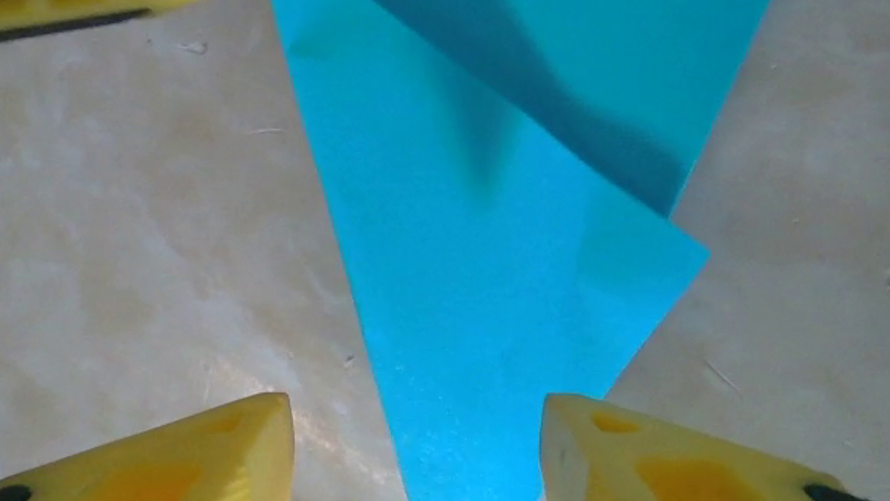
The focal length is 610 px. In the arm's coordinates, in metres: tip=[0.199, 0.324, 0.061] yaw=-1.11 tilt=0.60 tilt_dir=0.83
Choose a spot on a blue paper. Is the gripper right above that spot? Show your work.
Blue paper: at (512, 279)
Spot straight below the gripper: (466, 370)
Offset right in the image ≈ 0.011 m
Offset up in the image ≈ 0.021 m
Image right, in the arm's axes = (cos(yaw), sin(yaw)) = (cos(-1.11), sin(-1.11)) = (0.445, -0.896)
Image up, in the arm's axes = (-sin(yaw), cos(yaw)) = (0.896, 0.445)
Move = offset right · image right + offset up · image up = 0.011 · (0.445, -0.896) + 0.021 · (0.896, 0.445) = (0.024, -0.001) m
Goal = tip + move = (0.199, 0.324) + (0.024, -0.001) = (0.223, 0.323) m
Distance to move = √(0.024² + (-0.001)²) = 0.024 m
Lined up (within 0.02 m)? 0.024 ≥ 0.02, so no
